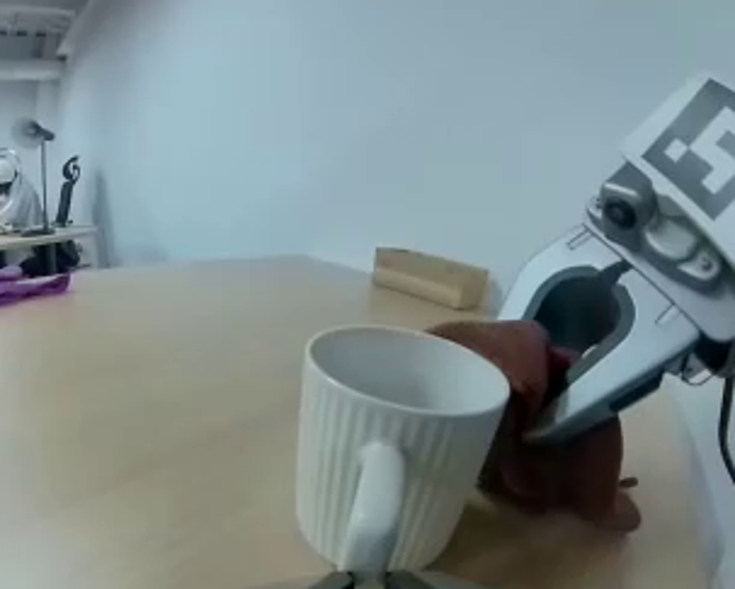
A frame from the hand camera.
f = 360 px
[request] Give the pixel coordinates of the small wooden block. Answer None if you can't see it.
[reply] x=432, y=277
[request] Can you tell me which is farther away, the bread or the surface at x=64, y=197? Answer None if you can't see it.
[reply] None
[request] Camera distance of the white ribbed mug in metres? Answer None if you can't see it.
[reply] 0.12
